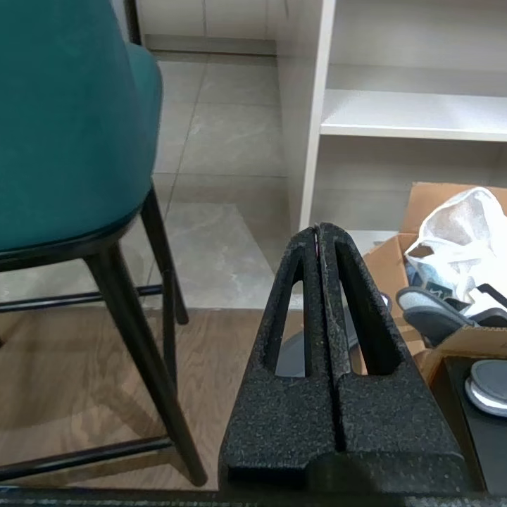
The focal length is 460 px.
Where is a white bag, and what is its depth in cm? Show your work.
Position in the image: (487, 251)
Opposite edges: (464, 301), (505, 216)
Size in pixels = sqrt((505 - 464)**2 + (301 - 216)**2) = 94 px
Real size ~ 17.2 cm
Distance from the camera = focal length * real size / size in pixels = 460 * 17.2 / 94 = 84.2 cm
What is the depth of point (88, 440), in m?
0.833
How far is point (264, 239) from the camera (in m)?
1.296
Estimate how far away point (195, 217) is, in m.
1.356
